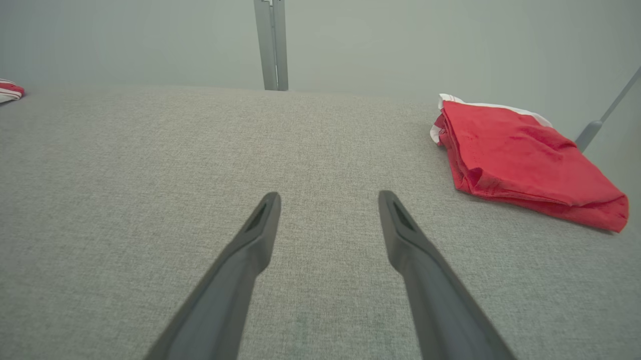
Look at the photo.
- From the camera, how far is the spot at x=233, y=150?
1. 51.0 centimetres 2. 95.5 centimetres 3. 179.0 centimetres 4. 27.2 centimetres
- 4
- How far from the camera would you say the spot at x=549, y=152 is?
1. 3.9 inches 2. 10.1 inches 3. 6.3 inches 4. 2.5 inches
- 2
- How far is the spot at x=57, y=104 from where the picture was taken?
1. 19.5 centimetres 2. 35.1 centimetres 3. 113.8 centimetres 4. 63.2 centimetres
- 2
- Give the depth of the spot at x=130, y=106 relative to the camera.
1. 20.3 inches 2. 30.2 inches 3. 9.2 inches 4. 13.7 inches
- 4
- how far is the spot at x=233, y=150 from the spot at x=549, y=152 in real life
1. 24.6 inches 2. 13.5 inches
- 2
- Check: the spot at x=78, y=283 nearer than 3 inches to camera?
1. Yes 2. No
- 2
